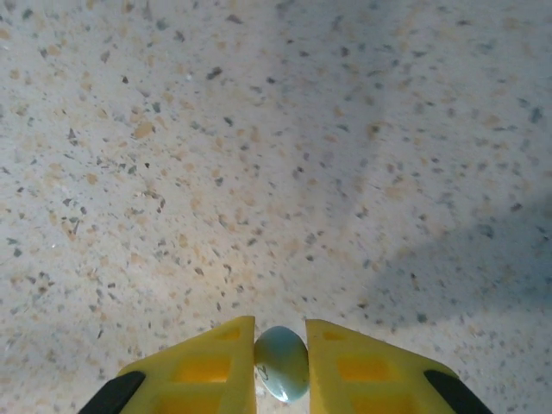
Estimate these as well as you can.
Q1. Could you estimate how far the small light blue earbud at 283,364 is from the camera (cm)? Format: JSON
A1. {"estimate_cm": 9}

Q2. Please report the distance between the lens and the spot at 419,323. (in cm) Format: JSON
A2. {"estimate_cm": 12}

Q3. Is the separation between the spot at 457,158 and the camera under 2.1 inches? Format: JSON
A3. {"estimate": false}

